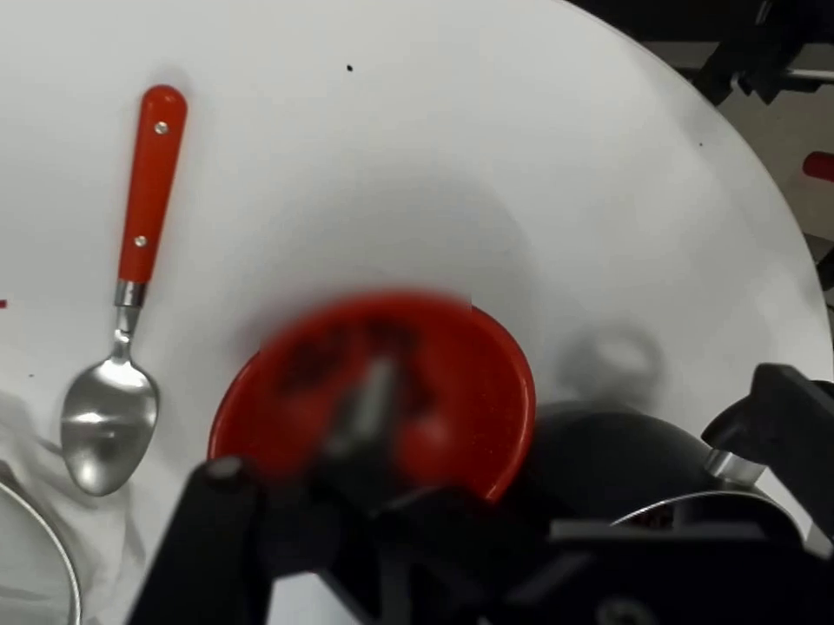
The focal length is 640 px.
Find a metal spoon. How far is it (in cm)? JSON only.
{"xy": [109, 409], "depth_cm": 31.0}
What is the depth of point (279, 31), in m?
0.272
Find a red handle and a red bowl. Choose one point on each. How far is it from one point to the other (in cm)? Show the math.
Red handle: at (163, 102), depth ≈ 26.2 cm
Red bowl: at (465, 404), depth ≈ 37.1 cm
Difference across the image ≈ 18.9 cm
Depth difference = 37.1 − 26.2 = 10.9 cm
Distance = √(difference across the image² + depth difference²) = √(18.9² + 10.9²) = 21.8 cm
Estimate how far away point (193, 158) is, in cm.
28.0
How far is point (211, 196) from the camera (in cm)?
28.9
